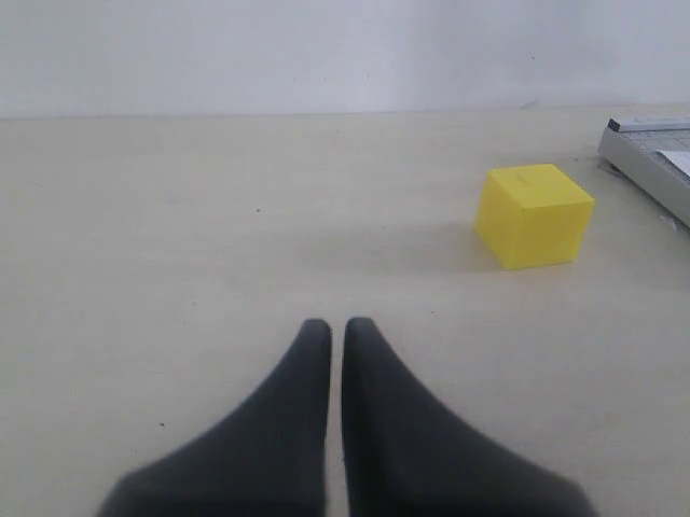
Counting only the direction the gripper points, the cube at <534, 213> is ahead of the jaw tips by 27.5 cm.
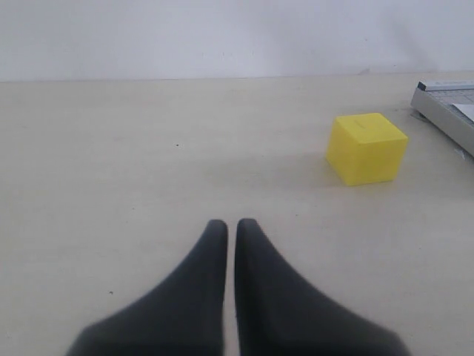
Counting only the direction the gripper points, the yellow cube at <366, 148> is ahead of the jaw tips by 27.5 cm.
